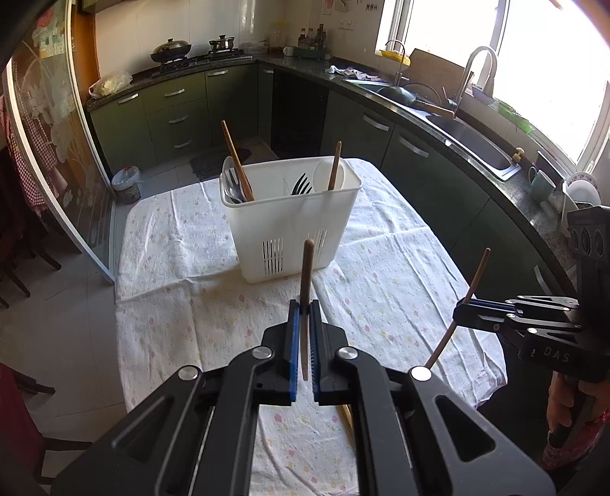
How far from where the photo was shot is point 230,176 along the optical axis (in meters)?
0.235

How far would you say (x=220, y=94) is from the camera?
138.0 cm

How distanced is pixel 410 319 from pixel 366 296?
0.258ft

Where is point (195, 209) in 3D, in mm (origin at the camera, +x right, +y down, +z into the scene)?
(-208, -78, 416)

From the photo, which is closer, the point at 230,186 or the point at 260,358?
the point at 260,358

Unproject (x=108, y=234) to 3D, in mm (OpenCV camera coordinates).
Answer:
(-1247, -97, 1121)

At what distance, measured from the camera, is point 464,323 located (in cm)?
14.7

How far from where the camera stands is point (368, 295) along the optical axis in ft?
1.117

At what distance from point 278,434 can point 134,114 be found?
1860mm

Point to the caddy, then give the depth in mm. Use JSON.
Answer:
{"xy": [293, 225], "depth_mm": 252}

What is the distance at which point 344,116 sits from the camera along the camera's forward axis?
2.935 ft

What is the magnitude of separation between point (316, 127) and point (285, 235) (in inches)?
41.30

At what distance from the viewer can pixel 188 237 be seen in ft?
1.228

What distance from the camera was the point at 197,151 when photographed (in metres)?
1.676

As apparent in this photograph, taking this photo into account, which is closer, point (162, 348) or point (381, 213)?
point (162, 348)

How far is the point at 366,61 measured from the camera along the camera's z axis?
46.16 inches

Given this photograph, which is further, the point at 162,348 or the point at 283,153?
the point at 283,153

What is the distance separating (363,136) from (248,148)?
1.305m
